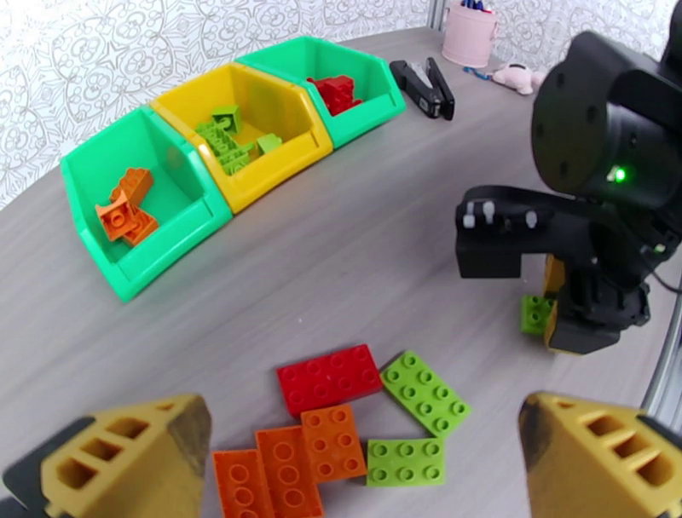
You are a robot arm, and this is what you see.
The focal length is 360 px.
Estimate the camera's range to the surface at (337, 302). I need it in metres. Approximately 0.273 metres
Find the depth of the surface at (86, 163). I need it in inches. Approximately 11.1 inches
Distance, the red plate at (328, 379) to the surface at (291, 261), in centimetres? Approximately 11.1 centimetres
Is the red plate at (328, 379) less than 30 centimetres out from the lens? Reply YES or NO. YES
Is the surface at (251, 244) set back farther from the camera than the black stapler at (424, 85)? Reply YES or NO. NO
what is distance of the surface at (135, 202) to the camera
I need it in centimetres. Approximately 31.5 centimetres
